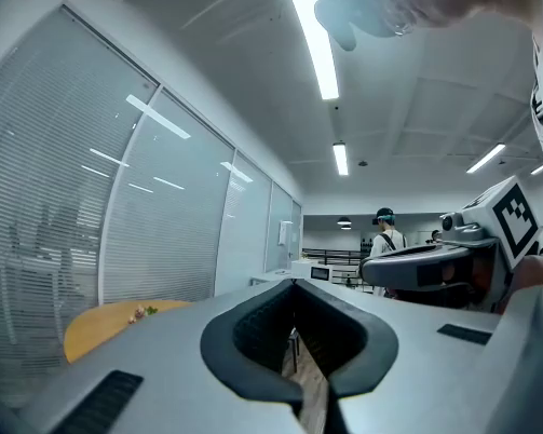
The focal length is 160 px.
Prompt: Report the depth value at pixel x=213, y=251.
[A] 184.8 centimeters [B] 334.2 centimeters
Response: [A]

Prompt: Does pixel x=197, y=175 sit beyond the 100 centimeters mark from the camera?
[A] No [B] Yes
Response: [B]

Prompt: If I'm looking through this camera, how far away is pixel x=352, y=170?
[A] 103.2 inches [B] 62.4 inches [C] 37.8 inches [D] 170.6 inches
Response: [D]

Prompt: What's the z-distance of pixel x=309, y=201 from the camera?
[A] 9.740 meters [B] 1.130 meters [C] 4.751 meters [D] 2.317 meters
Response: [C]

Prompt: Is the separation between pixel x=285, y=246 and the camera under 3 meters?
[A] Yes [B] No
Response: [B]

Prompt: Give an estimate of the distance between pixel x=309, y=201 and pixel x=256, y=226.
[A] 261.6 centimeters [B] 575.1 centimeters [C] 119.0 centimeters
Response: [A]

